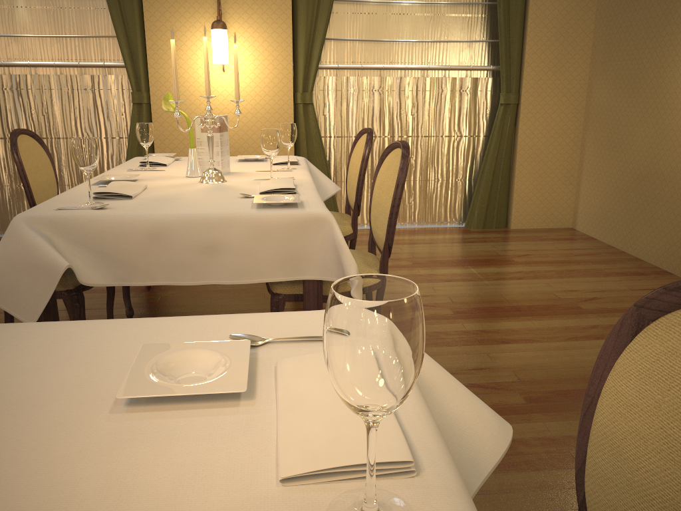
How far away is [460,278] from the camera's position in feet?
12.3

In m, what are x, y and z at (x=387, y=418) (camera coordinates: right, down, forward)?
(0.05, 0.19, 0.69)

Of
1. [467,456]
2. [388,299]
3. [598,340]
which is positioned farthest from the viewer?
[598,340]

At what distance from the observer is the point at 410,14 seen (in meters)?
4.75

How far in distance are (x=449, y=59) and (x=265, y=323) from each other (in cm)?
436

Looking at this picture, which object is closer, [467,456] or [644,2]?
[467,456]

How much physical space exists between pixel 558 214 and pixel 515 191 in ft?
1.51

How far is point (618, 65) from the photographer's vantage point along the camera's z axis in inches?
173

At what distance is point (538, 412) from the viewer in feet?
7.14

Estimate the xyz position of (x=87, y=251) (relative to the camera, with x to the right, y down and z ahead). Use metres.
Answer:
(-0.83, -0.01, 1.93)

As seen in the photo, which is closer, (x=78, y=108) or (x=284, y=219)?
(x=284, y=219)

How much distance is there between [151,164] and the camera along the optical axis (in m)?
3.10

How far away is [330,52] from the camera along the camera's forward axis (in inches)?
187

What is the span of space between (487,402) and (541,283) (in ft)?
5.24

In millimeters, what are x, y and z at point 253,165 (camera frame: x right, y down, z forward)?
(-465, -483, 3160)

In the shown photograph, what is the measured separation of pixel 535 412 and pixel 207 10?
3.65 meters

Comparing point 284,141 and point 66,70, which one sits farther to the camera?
point 66,70

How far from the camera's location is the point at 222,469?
623mm

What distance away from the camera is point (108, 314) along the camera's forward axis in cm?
272

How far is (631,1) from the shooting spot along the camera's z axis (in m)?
4.22

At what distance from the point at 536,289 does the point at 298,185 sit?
1.78 metres

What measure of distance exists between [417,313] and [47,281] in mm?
1633

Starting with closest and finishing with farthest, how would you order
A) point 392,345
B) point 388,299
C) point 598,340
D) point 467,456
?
point 392,345
point 388,299
point 467,456
point 598,340
